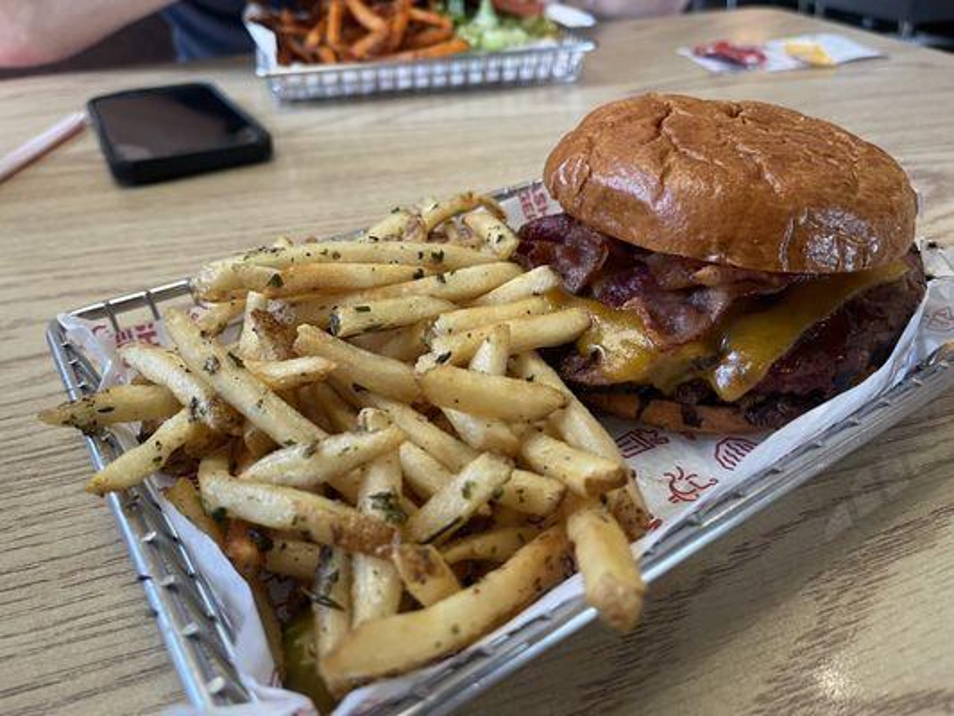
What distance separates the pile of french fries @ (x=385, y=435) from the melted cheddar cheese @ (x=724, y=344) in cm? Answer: 12.3 centimetres
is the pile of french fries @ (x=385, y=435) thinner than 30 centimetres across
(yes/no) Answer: yes
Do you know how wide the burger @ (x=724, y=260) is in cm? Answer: 12.6 centimetres
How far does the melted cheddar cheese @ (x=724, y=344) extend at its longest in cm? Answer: 10.4 centimetres
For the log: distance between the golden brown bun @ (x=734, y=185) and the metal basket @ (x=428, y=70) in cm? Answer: 37.4 centimetres
